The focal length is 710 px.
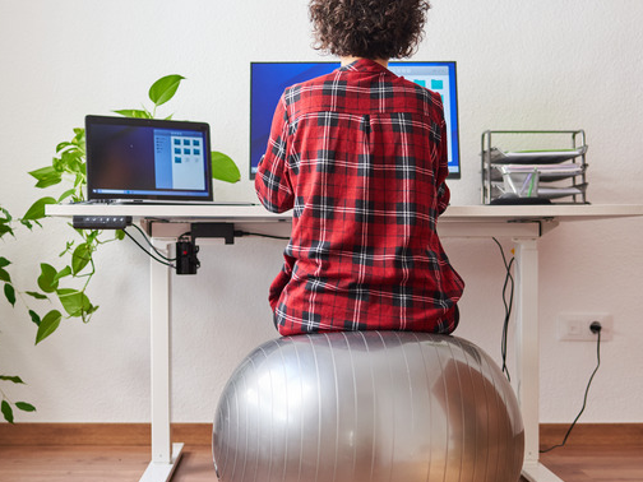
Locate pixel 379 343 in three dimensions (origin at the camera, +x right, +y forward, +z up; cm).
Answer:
(9, 113, -16)

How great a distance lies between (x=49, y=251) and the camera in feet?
8.04

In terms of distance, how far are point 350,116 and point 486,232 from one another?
3.08ft

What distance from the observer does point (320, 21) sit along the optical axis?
1.34 meters

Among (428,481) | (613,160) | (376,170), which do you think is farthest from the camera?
(613,160)

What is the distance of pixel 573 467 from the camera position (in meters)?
2.11

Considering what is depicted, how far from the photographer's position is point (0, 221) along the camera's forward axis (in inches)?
88.1

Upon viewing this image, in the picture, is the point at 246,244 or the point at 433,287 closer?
the point at 433,287

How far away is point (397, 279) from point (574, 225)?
1392 mm

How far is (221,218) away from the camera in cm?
190

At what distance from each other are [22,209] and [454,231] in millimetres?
1444

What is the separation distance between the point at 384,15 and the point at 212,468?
1.43m

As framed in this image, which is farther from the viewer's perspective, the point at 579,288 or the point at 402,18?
the point at 579,288

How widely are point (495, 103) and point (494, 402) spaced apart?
149 cm

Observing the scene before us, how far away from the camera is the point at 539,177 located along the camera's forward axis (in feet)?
6.82

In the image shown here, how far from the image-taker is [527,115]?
7.83 feet

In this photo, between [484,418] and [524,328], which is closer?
[484,418]

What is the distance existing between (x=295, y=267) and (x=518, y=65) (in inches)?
57.7

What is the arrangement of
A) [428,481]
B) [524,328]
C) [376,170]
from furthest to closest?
[524,328]
[376,170]
[428,481]

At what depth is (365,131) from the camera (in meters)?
1.24

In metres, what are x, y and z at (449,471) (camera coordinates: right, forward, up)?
(0.19, 1.05, -0.34)

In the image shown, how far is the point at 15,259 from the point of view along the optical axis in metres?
2.45

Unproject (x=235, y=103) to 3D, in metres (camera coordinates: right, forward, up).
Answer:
(-0.29, 2.43, 0.46)
